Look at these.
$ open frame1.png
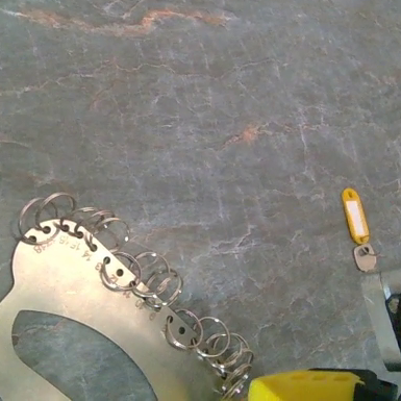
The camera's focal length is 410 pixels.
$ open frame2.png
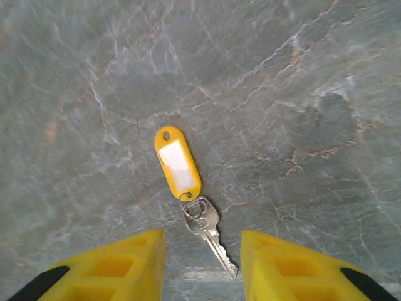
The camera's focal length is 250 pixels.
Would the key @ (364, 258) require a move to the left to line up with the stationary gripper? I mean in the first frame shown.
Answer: yes
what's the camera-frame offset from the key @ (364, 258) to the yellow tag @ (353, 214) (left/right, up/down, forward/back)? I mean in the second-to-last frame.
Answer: 0.7 cm left, then 3.6 cm up, then 0.7 cm forward
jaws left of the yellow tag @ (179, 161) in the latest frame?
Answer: no
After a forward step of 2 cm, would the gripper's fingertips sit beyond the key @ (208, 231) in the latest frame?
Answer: no
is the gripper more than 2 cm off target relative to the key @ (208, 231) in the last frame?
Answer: yes
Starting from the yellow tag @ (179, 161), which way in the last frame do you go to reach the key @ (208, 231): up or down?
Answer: down
